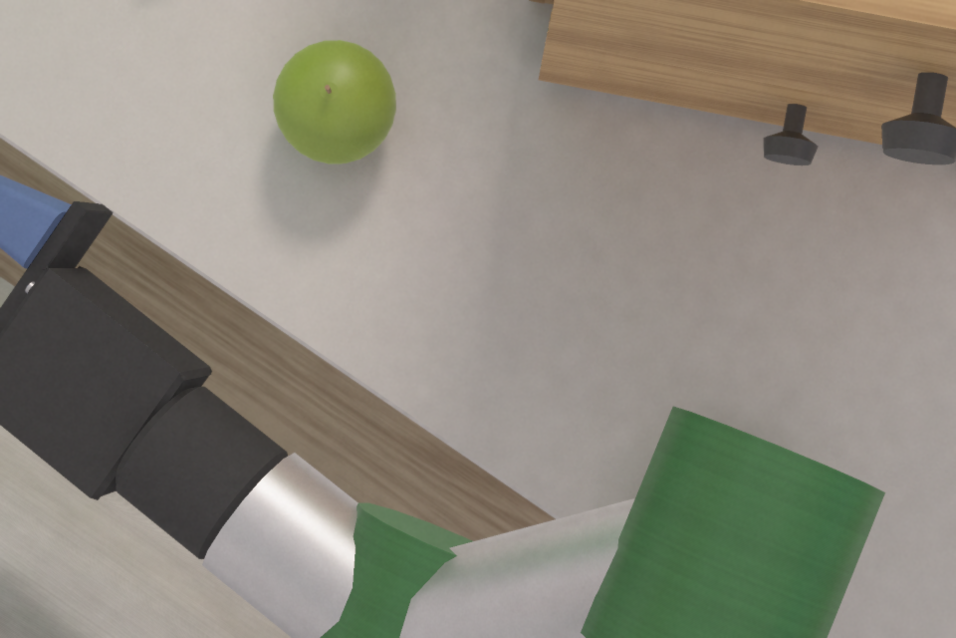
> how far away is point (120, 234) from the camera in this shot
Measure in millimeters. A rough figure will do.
Roughly 1500 mm.
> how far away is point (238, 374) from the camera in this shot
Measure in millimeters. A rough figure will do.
Roughly 1494 mm.
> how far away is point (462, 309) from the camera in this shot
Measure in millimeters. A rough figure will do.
Roughly 814 mm.
